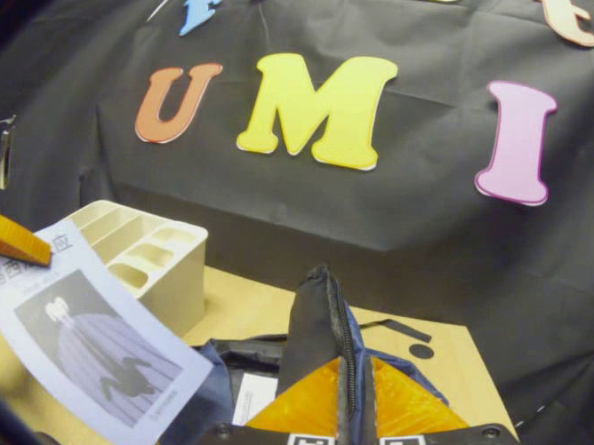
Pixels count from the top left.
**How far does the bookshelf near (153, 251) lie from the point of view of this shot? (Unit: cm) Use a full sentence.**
The range from the camera to the bookshelf near (153, 251) is 49.2 cm.

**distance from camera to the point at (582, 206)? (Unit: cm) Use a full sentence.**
The camera sees the point at (582, 206) at a depth of 40.4 cm.

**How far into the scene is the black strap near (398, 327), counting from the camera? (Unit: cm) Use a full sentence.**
The image puts the black strap near (398, 327) at a depth of 59.5 cm.

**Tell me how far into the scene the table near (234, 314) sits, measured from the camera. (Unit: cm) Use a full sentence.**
Relative to the camera, the table near (234, 314) sits at a depth of 59.7 cm.

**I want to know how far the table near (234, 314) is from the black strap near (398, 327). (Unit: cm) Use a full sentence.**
The estimated distance from the black strap near (398, 327) to the table near (234, 314) is 37.2 cm.

